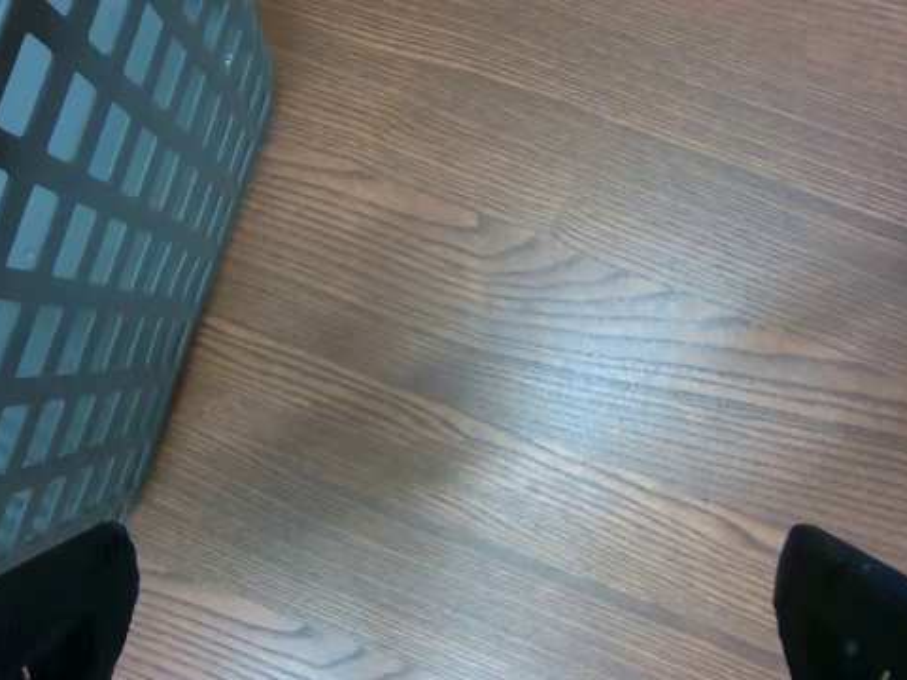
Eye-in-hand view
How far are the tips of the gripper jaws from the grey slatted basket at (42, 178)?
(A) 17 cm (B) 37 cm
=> (A)
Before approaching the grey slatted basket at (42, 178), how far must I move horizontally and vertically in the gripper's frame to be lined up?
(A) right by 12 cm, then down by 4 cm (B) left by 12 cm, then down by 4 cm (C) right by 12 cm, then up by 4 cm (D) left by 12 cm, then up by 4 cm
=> (D)
